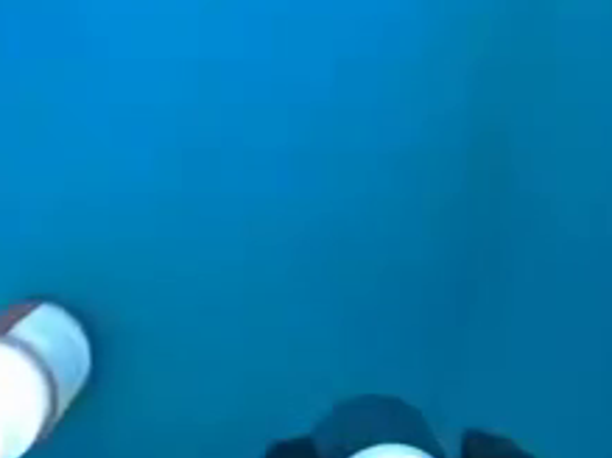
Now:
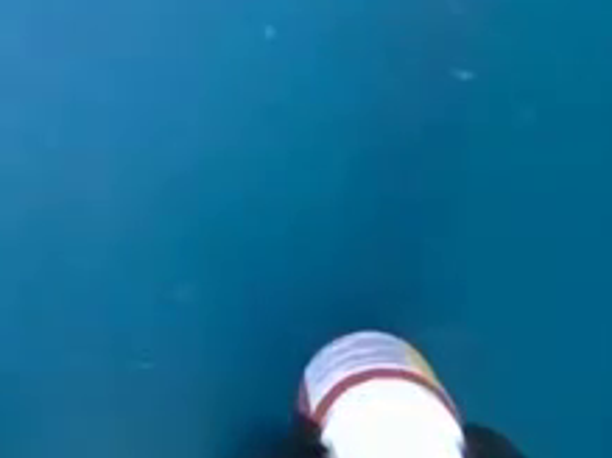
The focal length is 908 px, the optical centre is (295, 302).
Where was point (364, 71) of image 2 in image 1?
[472, 11]
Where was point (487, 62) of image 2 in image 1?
[581, 4]
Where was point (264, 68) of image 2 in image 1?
[385, 8]
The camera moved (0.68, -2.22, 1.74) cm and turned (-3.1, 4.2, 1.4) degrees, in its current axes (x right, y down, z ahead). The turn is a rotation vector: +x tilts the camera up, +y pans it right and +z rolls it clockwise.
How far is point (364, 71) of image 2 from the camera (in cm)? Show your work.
Match in image 1: (472, 11)
Lens distortion: small
Corrected for the turn = (472, 11) rotated by (3.1, -4.2, -1.4) degrees = (399, -44)
Disparity in y = -44 - 71 = -115 px
Pixels from centre = -44 - 302 = -346 px
Depth = (focal length * move down - pixels from centre * move ahead) / disparity = (908 * (-2.22) - (-346) * 1.74) / (-115) = (-2015.76 - (-602.04)) / (-115) = -1413.72 / (-115) = 12.3 cm
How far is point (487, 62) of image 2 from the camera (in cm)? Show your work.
Match in image 1: (581, 4)
Lens distortion: small
Corrected for the turn = (581, 4) rotated by (3.1, -4.2, -1.4) degrees = (506, -51)
Disparity in y = -51 - 62 = -113 px
Pixels from centre = -51 - 302 = -353 px
Depth = (focal length * move down - pixels from centre * move ahead) / disparity = (908 * (-2.22) - (-353) * 1.74) / (-113) = (-2015.76 - (-614.22)) / (-113) = -1401.54 / (-113) = 12.4 cm
